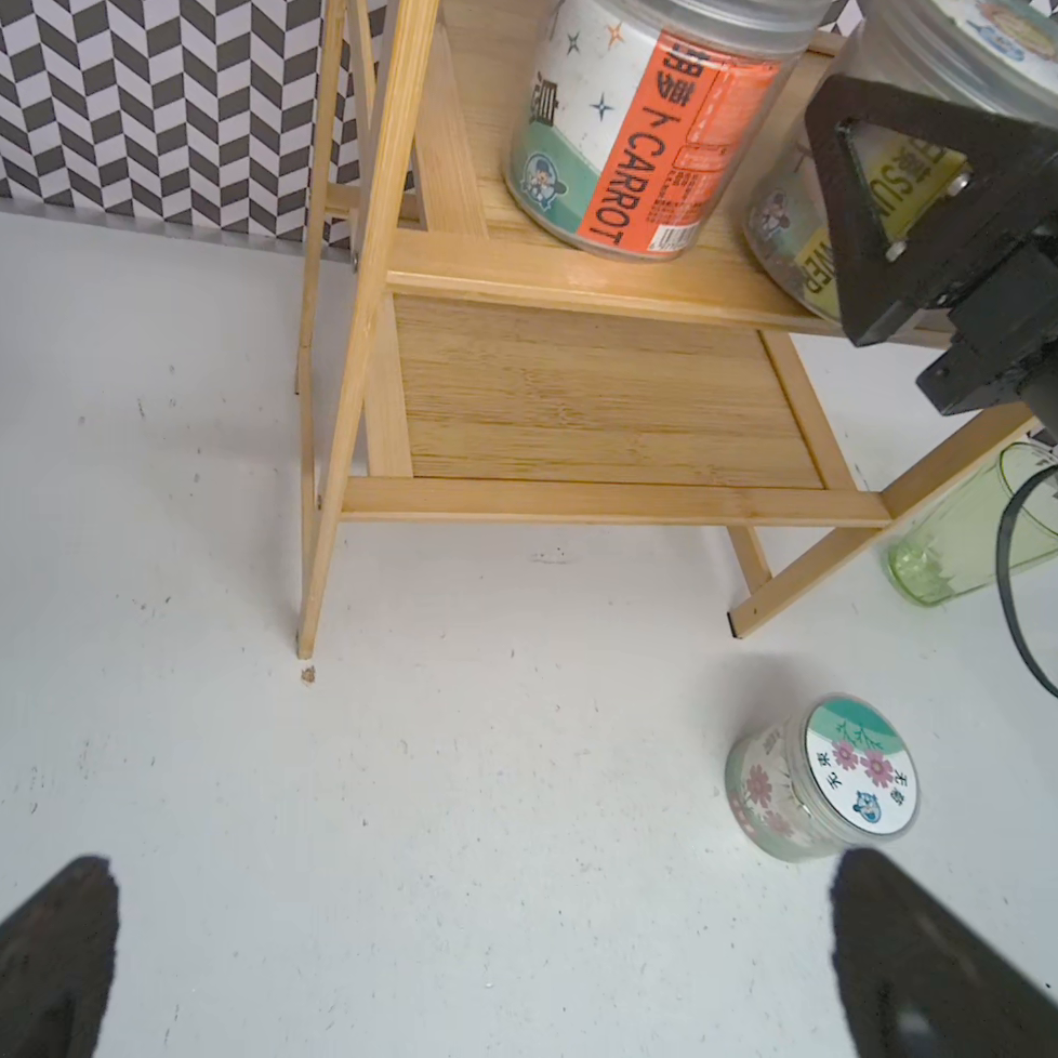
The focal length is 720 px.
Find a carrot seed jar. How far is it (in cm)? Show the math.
Position in the image: (643, 96)
Edges: (546, 36), (773, 104)
Span in pixels = √((773 - 546)² + (104 - 36)²) = 237 px
Real span ≈ 7.2 cm
Depth = focal length × real span / span in pixels = 720 × 7.2 / 237 = 21.9 cm
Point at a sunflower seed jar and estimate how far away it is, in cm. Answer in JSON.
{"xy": [991, 42], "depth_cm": 22.7}
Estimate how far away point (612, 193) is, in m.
0.243
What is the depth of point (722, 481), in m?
0.405
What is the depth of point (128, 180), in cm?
61.1
